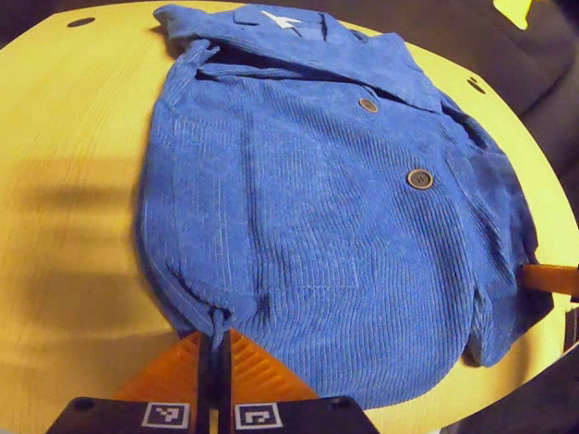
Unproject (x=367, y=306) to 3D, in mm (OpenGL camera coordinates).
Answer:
(48, -58, -164)

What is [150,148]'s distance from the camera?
17.9 cm

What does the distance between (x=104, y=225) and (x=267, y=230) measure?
0.334 feet

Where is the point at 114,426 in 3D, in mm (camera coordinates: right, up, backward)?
(-42, -66, -50)

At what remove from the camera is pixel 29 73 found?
0.220 metres

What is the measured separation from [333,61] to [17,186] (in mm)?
341

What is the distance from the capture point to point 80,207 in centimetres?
15.8

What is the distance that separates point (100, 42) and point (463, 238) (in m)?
0.484

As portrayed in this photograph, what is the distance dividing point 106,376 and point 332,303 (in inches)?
5.30

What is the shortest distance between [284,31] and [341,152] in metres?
0.309

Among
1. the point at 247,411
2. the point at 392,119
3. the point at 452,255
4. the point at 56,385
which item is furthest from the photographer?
the point at 392,119

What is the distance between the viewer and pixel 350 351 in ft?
0.490

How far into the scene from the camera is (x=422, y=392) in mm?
149

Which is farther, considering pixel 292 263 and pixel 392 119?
pixel 392 119

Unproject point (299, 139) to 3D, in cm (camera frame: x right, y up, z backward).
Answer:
(1.0, 6.6, -21.9)

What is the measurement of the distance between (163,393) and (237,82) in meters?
0.261

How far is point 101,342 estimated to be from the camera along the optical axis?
12.2 centimetres

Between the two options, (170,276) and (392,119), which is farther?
(392,119)

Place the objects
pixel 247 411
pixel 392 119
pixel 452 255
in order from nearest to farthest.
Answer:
1. pixel 247 411
2. pixel 452 255
3. pixel 392 119

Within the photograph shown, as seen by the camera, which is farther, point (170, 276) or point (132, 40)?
point (132, 40)

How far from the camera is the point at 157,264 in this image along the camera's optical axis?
5.59 inches

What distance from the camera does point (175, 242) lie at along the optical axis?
0.495 feet

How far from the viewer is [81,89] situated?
21.7 cm
